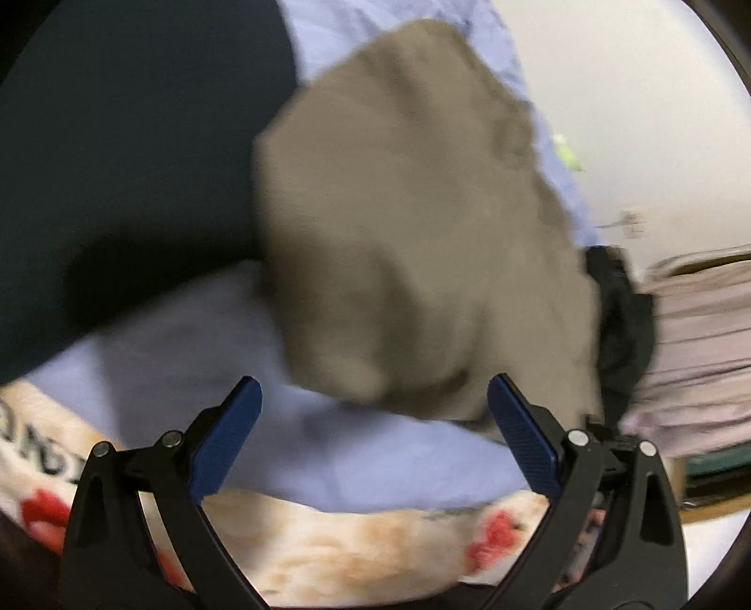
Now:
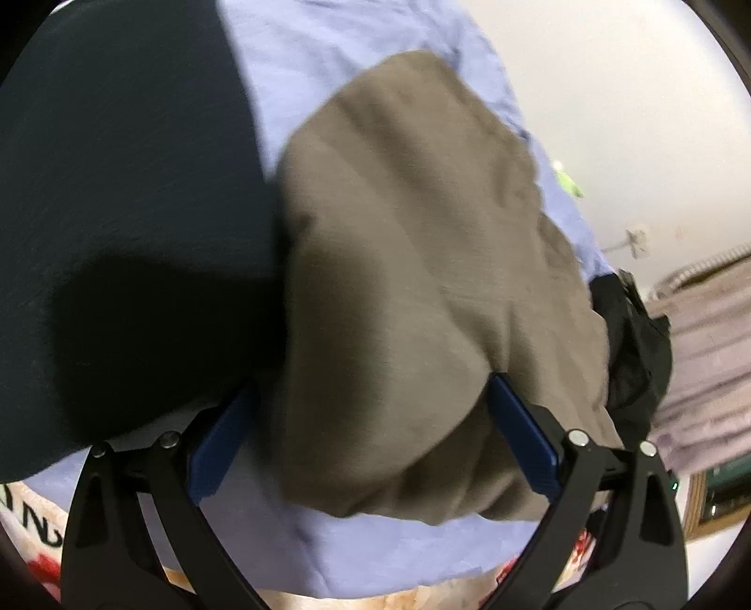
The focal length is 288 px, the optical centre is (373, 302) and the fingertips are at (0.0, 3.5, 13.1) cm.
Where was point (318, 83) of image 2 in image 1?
[344, 39]
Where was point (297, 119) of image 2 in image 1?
[326, 66]
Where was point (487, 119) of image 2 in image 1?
[493, 84]
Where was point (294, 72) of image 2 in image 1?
[323, 29]
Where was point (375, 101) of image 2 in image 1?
[395, 57]
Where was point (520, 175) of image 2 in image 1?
[519, 136]
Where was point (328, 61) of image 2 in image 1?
[353, 22]
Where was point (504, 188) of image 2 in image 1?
[502, 144]
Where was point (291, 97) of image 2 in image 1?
[321, 48]
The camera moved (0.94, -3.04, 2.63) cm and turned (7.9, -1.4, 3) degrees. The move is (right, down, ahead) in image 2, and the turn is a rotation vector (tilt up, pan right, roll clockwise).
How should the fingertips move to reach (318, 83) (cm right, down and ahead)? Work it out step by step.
Match in image 1: (344, 39)
Lens distortion: too large to triangulate
Estimated depth ≈ 16.1 cm
Right of the camera ≈ -3.9 cm
Down from the camera ≈ -15.8 cm
Offset = (right, down, depth) - fingertips = (-3.9, -15.8, 16.1) - (0.0, 3.5, 13.1) = (-3.9, -19.3, 3.0) cm
Would closing now pinch that exact spot? no
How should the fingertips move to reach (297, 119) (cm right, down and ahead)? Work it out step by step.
Match in image 1: (326, 66)
Lens distortion: too large to triangulate
Estimated depth ≈ 14.5 cm
Right of the camera ≈ -4.6 cm
Down from the camera ≈ -11.1 cm
Offset = (right, down, depth) - fingertips = (-4.6, -11.1, 14.5) - (0.0, 3.5, 13.1) = (-4.6, -14.6, 1.4) cm
Would closing now pinch that exact spot? no
